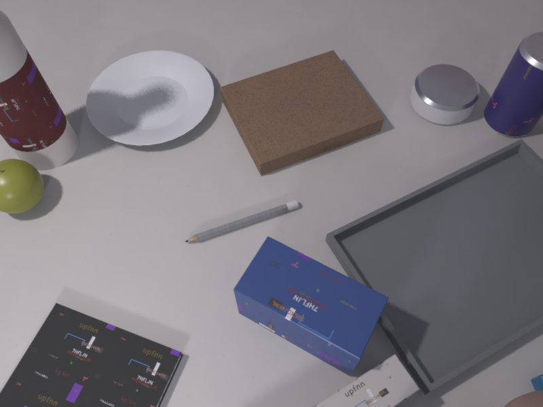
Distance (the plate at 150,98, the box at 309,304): 392 millimeters
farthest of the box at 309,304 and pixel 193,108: pixel 193,108
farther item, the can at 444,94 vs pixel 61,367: the can at 444,94
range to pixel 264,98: 639 millimeters
